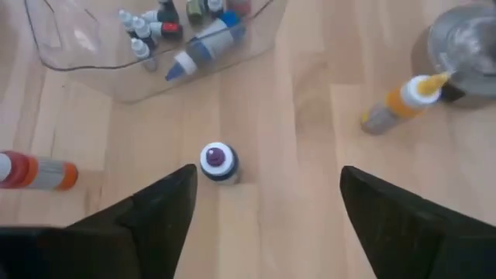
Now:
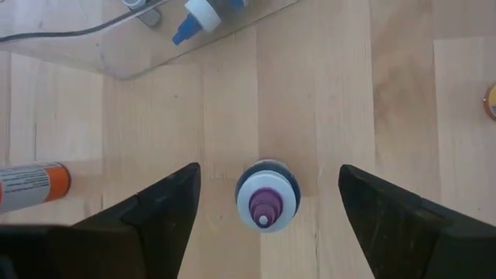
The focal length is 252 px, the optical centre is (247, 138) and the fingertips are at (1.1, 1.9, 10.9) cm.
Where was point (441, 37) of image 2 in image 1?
[335, 83]
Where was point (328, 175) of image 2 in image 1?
[267, 170]
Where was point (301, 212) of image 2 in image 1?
[247, 195]
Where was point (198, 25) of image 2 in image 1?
[182, 69]
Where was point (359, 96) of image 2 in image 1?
[286, 117]
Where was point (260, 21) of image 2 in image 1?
[223, 70]
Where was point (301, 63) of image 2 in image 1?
[249, 97]
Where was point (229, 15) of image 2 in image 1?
[202, 65]
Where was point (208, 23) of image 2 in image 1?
[189, 68]
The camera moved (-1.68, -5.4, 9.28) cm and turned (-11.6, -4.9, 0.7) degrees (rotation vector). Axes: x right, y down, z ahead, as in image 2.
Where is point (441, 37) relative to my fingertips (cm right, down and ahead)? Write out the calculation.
In image 1: (335, 83)
Lens distortion: small
With the camera's turn undone = (335, 83) rotated by (11.6, 4.9, -0.7) degrees = (366, 22)
Disparity in x = 366 - 441 = -75 px
Pixels from centre = 366 - 247 = 119 px
Depth = (focal length * move right - pixels from centre * move ahead) / disparity = (252 * (-1.68) - 119 * 9.28) / (-75) = (-423.36 - 1104.32) / (-75) = -1527.68 / (-75) = 20.4 cm
Right of the camera ≈ 16.0 cm
Down from the camera ≈ -8.3 cm
Offset = (right, down, depth) - fingertips = (16.0, -8.3, 20.4) - (1.1, 1.9, 10.9) = (14.9, -10.2, 9.5) cm
Would closing now pinch that exact spot? no
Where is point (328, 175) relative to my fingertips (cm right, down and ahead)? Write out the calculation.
In image 1: (267, 170)
Lens distortion: small
With the camera's turn undone = (267, 170) rotated by (11.6, 4.9, -0.7) degrees = (289, 118)
Disparity in y = 118 - 175 = -57 px
Pixels from centre = 118 - 138 = -20 px
Depth = (focal length * move down - pixels from centre * move ahead) / disparity = (252 * (-5.4) - (-20) * 9.28) / (-57) = (-1360.8 - (-185.6)) / (-57) = -1175.2 / (-57) = 20.6 cm
Right of the camera = (x - centre x) * depth / focal length = (328 - 247) * 20.6 / 252 = 6.6 cm
Down from the camera = (y - centre y) * depth / focal length = (175 - 138) * 20.6 / 252 = 3.0 cm
Offset = (right, down, depth) - fingertips = (6.6, 3.0, 20.6) - (1.1, 1.9, 10.9) = (5.5, 1.1, 9.7) cm
Would closing now pinch that exact spot? no
